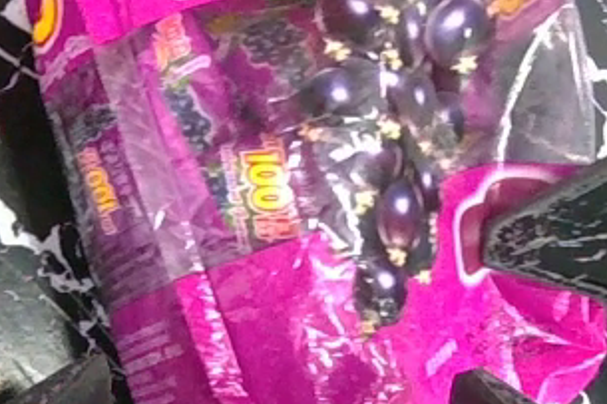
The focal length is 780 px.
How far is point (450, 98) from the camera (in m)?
0.174
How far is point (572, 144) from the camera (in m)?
0.191
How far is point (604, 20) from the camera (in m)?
0.322
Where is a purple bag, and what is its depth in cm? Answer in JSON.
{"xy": [313, 60], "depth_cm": 15.6}
